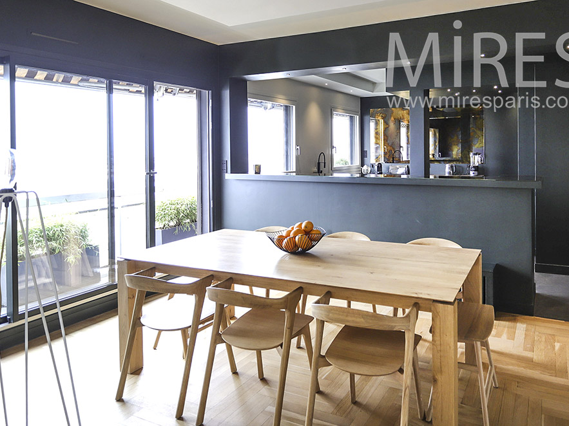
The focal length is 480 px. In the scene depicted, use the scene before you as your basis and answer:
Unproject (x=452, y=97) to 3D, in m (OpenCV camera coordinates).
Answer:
(2.08, -1.44, 5.93)

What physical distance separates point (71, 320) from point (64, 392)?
4.03 feet

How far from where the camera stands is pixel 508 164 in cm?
585

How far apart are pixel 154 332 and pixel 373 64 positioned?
3149mm

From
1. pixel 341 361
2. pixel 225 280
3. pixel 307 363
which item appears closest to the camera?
pixel 341 361

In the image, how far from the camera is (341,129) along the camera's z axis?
973cm

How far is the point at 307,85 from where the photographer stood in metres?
8.13

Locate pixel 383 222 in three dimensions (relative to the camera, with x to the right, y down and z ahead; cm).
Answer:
(96, 9, 459)

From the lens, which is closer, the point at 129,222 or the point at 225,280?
the point at 225,280

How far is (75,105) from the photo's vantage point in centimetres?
395

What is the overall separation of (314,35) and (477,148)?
3065mm

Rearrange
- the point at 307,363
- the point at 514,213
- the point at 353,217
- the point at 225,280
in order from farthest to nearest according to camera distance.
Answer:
the point at 353,217
the point at 514,213
the point at 307,363
the point at 225,280

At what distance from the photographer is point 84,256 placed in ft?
13.4

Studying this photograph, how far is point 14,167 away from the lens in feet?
5.90

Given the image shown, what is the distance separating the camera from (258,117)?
7146mm

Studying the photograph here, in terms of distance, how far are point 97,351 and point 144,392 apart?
0.80 m

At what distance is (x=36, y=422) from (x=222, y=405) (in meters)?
0.94

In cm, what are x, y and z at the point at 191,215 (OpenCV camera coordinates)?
(-103, 3, 532)

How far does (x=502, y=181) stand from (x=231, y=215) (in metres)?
2.94

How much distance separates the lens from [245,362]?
313 centimetres

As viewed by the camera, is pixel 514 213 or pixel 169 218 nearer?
pixel 514 213

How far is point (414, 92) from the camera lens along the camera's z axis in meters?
5.64

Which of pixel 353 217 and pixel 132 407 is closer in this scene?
pixel 132 407
